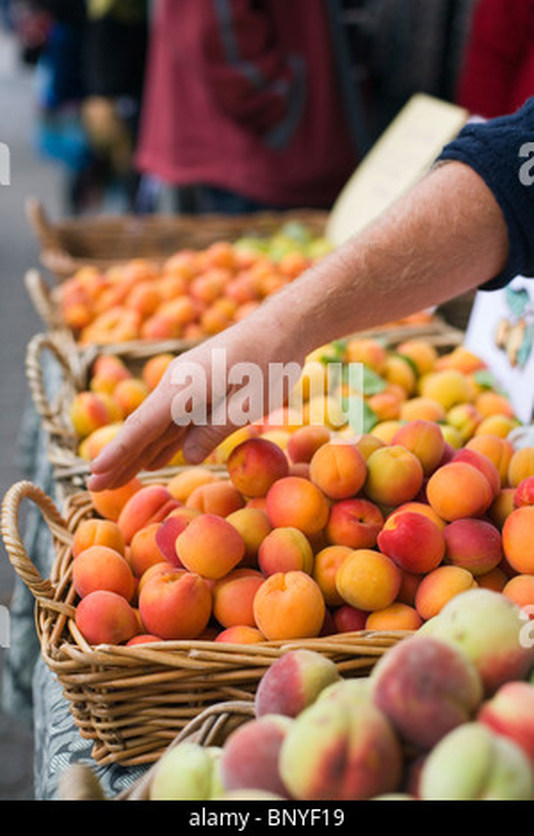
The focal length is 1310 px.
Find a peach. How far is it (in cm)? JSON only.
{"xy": [340, 751], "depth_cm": 77.5}
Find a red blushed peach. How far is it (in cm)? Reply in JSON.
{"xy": [175, 605], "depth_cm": 95.9}
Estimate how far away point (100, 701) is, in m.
0.934
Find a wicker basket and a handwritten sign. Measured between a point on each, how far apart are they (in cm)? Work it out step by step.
Wicker basket: pixel (148, 233), depth ≈ 184.9 cm
Handwritten sign: pixel (396, 164), depth ≈ 168.2 cm
Difference across the image ≈ 33.8 cm
Depth difference = 184.9 − 168.2 = 16.7 cm
Straight-line distance = √(difference across the image² + depth difference²) = √(33.8² + 16.7²) = 37.7 cm
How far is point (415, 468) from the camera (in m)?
1.022
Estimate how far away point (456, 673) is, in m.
0.797
